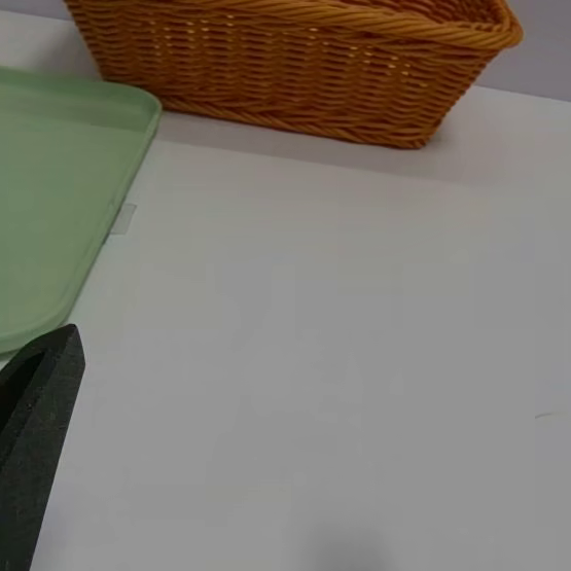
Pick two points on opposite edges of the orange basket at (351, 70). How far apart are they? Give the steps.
True span ≈ 24.0 cm
Opposite edges: (102, 74), (477, 74)
Span in pixels = 477 − 102 = 375 px
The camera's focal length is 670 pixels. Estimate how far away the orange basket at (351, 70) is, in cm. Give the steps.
Distance = focal length × true span / span in pixels = 670 × 24.0 / 375 = 42.9 cm
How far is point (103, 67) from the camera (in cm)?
43.7
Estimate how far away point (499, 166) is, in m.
0.46
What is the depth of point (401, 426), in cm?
26.2
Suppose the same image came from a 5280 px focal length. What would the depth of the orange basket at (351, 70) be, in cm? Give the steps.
Distance = focal length × true span / span in pixels = 5280 × 24.0 / 375 = 337.9 cm
